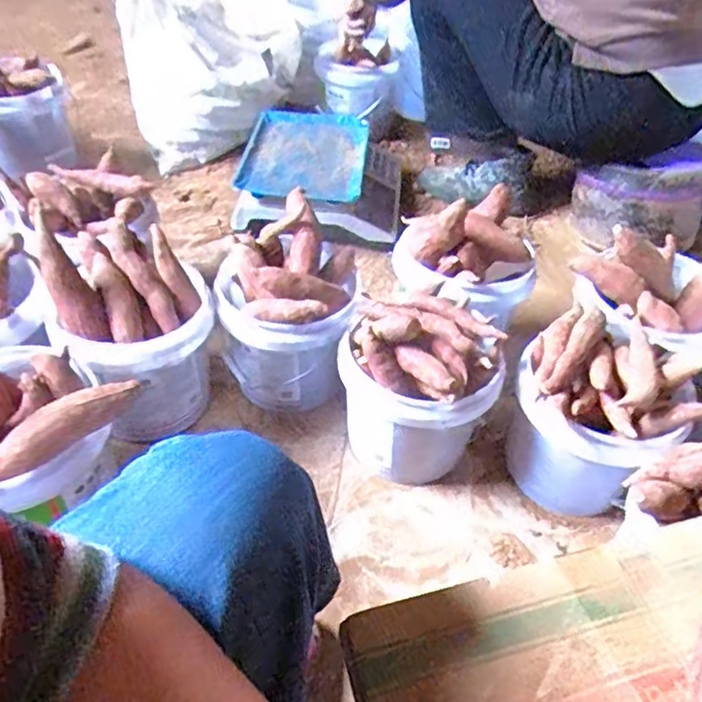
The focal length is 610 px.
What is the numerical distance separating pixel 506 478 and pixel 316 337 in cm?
34.7

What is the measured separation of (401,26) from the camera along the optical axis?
64.06 inches

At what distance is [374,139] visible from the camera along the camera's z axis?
1.570 metres

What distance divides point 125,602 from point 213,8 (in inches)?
58.15

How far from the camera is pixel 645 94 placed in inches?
44.70

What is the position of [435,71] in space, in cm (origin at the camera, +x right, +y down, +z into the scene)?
(18.8, -62.3, 136.2)

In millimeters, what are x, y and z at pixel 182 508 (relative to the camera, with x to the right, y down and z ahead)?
(-90, 84, 326)

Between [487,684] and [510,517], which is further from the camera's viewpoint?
[510,517]

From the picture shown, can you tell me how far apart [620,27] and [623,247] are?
0.483m

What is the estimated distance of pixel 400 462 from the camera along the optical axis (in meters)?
0.827

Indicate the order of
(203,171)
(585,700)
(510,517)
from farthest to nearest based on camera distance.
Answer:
(203,171) → (510,517) → (585,700)

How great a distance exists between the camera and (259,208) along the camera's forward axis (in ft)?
3.937

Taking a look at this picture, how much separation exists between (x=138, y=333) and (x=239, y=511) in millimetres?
568

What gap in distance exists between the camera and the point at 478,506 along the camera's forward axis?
0.851m

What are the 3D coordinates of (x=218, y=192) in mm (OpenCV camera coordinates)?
(-295, -354, 1363)

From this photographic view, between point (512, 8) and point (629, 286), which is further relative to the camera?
point (512, 8)

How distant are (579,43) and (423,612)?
1.063 metres

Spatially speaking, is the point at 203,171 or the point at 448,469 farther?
the point at 203,171

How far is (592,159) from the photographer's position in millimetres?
1239

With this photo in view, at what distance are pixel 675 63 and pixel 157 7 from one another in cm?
103.0

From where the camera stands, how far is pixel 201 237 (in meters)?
1.257

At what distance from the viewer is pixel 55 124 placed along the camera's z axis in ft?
4.246

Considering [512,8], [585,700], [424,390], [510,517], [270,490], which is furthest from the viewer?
[512,8]
